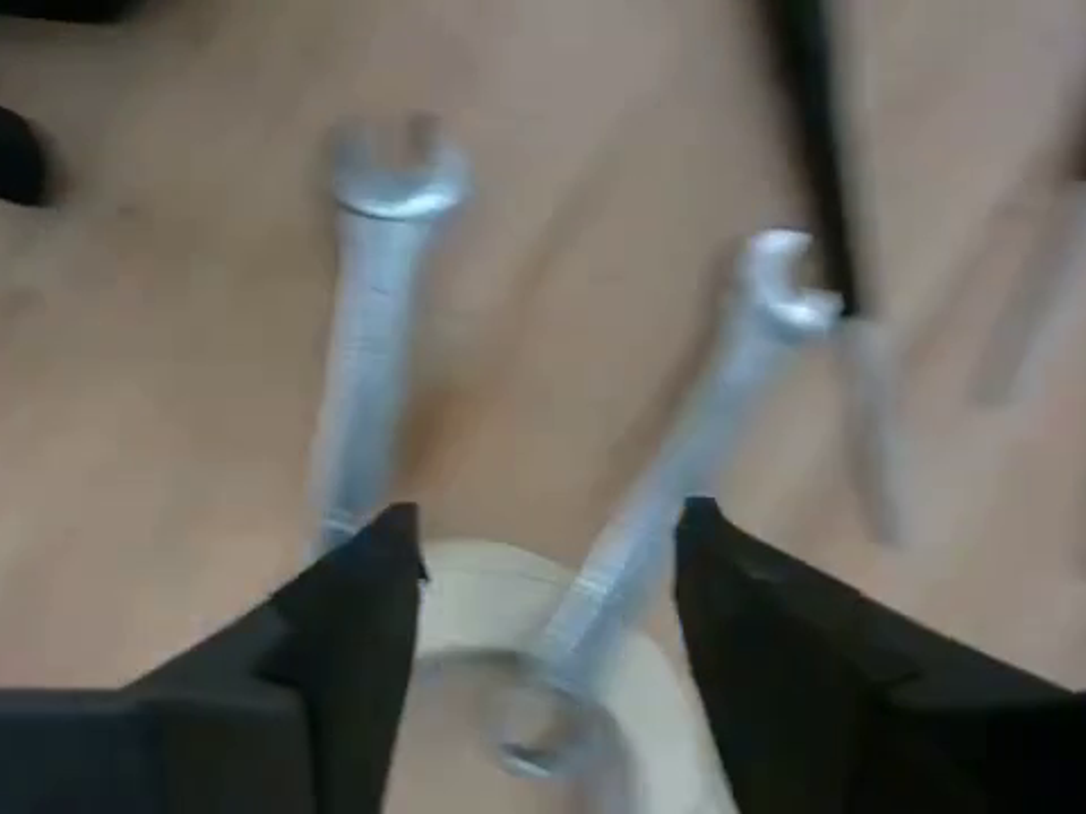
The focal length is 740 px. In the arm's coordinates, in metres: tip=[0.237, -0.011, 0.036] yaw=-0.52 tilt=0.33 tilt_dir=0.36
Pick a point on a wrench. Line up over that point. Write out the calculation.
Wrench: pixel (397, 202)
Spot straight below the gripper: (481, 479)
Gap right in the image: about -0.018 m
Gap up in the image: about 0.058 m
Image right, in the arm's axes = (cos(yaw), sin(yaw)) = (cos(-0.52), sin(-0.52)) = (0.868, -0.497)
Image up, in the arm's axes = (-sin(yaw), cos(yaw)) = (0.497, 0.868)
Move = gap right * image right + gap up * image up = -0.018 * (0.868, -0.497) + 0.058 * (0.497, 0.868) = (0.013, 0.059) m
Goal = tip + move = (0.237, -0.011) + (0.013, 0.059) = (0.250, 0.048) m
Length of the move = sqrt(0.013^2 + 0.059^2) = 0.060 m
Lined up before the move (within 0.02 m)? 0.060 >= 0.02, so no
